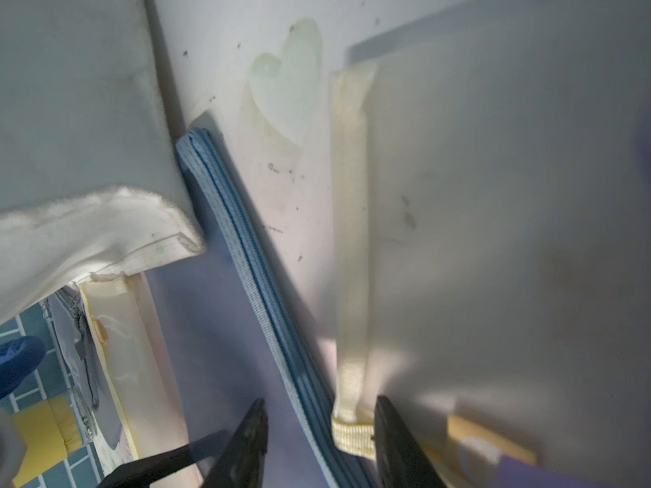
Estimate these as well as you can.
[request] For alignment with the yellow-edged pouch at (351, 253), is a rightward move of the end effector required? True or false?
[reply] true
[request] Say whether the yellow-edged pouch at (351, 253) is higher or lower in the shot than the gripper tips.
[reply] higher
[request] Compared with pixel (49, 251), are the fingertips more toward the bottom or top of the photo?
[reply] bottom
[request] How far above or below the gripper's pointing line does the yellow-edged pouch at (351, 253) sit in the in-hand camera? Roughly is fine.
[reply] up: 0.05 m
